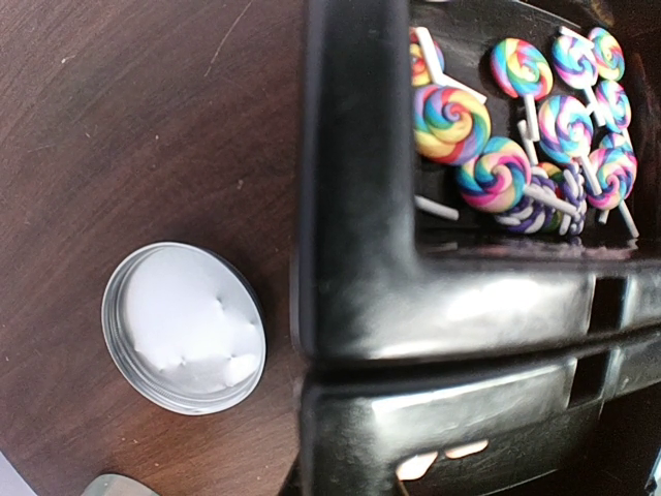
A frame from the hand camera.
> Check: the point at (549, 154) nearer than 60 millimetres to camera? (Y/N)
N
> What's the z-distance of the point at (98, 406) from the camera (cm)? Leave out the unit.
16.5
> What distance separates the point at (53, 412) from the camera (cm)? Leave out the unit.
16.6
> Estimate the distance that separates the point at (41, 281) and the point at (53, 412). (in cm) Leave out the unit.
9.5
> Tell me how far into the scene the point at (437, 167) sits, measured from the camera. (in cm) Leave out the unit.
10.6
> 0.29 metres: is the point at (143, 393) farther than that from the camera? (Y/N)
N
